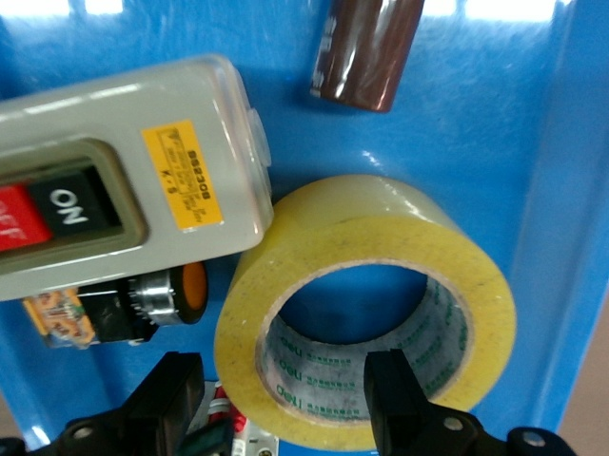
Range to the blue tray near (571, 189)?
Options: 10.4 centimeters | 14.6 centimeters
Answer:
14.6 centimeters
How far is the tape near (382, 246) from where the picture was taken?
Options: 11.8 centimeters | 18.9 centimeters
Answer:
11.8 centimeters
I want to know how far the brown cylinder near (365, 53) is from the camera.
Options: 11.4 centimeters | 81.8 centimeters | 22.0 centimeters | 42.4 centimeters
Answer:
11.4 centimeters
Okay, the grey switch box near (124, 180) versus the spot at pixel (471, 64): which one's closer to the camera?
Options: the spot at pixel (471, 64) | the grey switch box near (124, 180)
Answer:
the grey switch box near (124, 180)
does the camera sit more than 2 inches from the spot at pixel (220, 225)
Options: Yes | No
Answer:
Yes
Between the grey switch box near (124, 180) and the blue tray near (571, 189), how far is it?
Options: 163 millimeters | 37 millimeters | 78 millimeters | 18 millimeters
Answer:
163 millimeters
